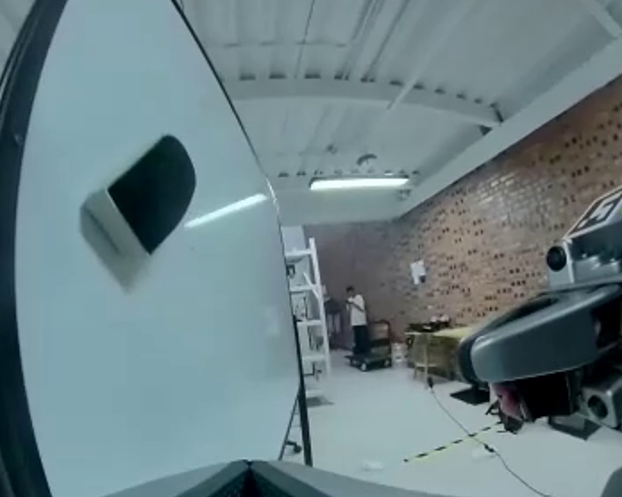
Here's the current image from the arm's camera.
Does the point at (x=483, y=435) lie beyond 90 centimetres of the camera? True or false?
true
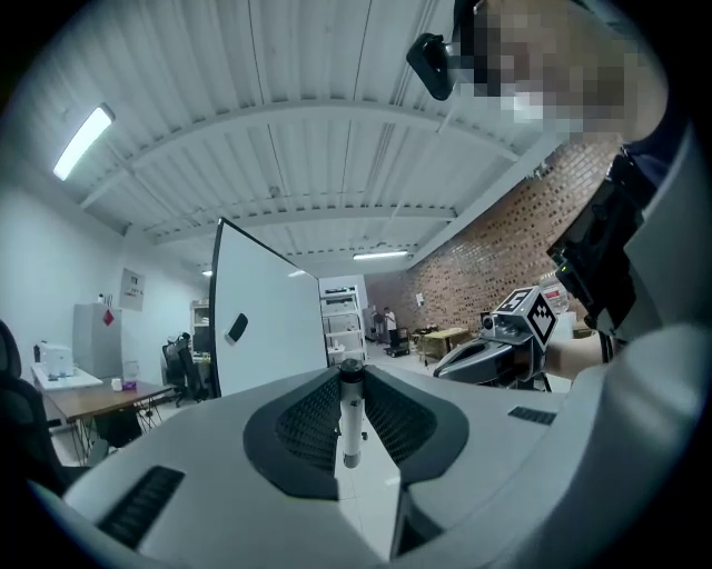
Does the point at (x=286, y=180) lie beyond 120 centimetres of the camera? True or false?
true
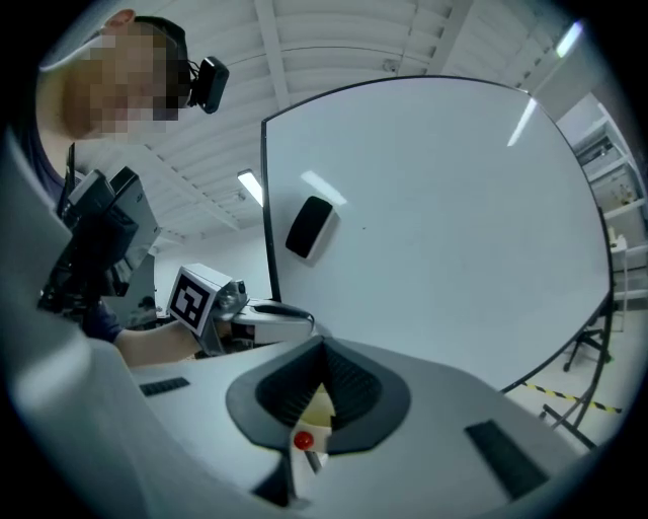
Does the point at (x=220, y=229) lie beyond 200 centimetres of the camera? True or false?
true
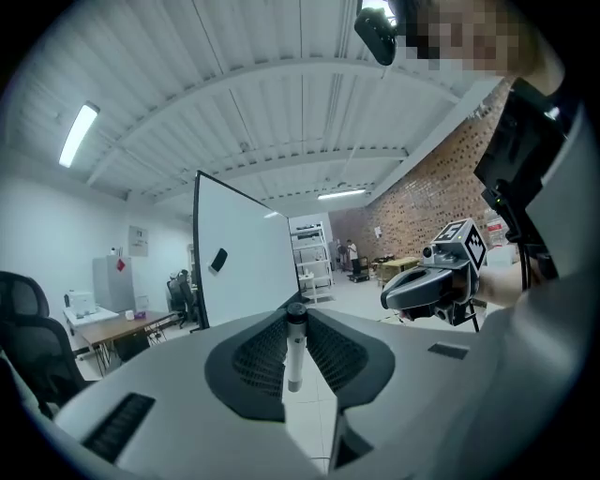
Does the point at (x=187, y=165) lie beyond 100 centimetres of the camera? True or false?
true
